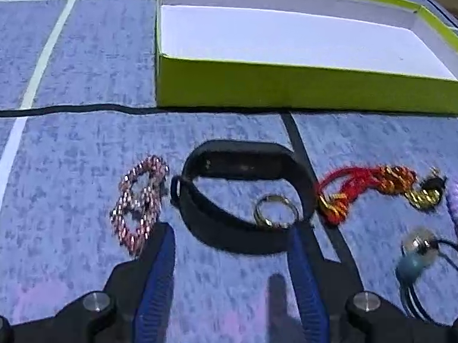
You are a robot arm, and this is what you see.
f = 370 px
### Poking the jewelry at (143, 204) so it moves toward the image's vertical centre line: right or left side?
left

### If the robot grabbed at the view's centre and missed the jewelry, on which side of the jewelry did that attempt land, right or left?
right

